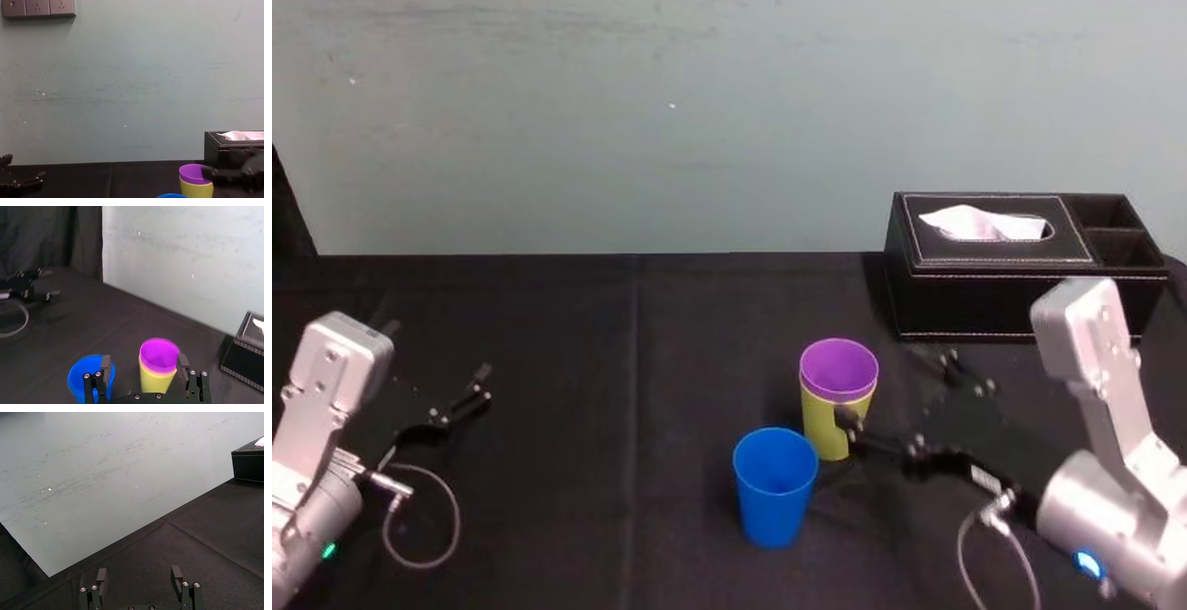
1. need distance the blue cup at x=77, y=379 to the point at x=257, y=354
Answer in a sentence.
Going straight from the blue cup at x=77, y=379 to the point at x=257, y=354 covers 30.5 cm.
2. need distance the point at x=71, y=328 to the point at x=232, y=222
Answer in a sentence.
Going straight from the point at x=71, y=328 to the point at x=232, y=222 covers 63.4 cm.
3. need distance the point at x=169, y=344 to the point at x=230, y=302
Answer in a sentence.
Going straight from the point at x=169, y=344 to the point at x=230, y=302 covers 51.6 cm.
